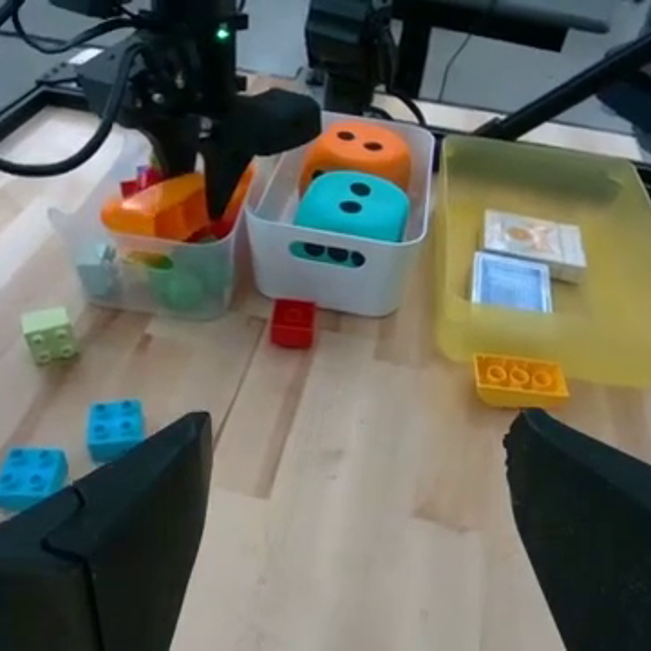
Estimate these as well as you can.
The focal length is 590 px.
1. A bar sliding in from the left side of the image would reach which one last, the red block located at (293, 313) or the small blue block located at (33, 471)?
the red block
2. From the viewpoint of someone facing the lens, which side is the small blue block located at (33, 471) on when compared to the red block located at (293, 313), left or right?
right
